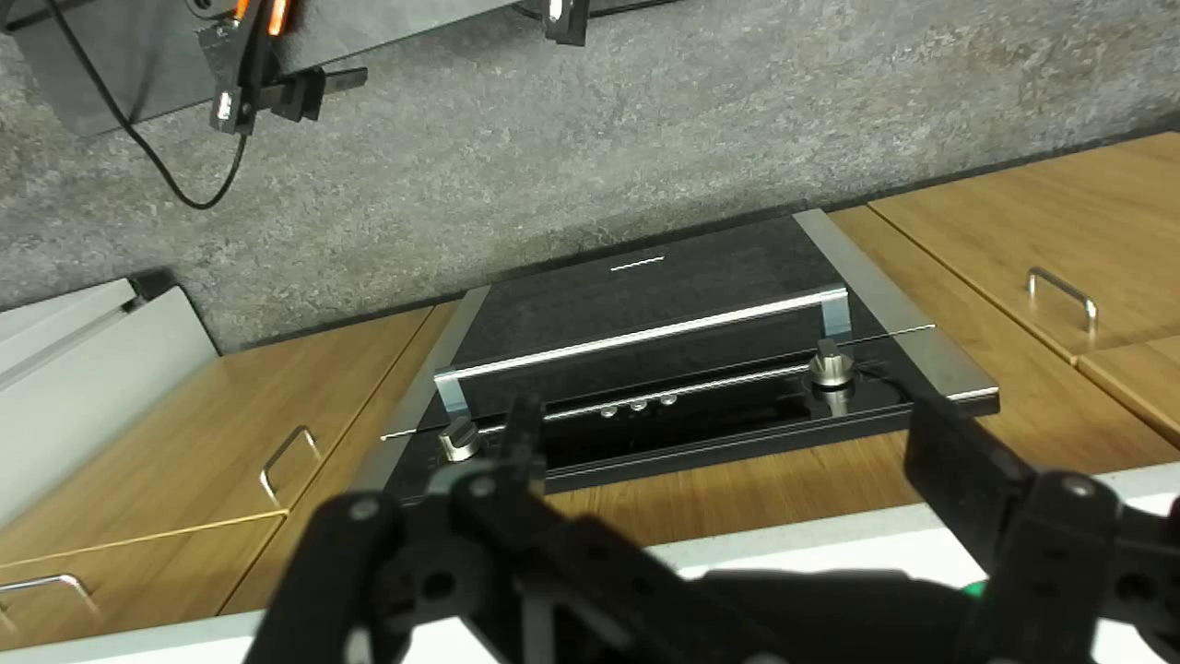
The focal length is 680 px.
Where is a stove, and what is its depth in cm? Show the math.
Pixel: (723, 347)
Edge pixels: (400, 404), (917, 308)
Span in pixels = √((917 - 400)² + (404 - 308)²) = 526 px
Real span ≈ 58.9 cm
Depth = focal length · real span / span in pixels = 680 · 58.9 / 526 = 76.1 cm
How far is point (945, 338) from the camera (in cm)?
61.9
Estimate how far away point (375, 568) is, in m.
0.096
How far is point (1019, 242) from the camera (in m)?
0.813
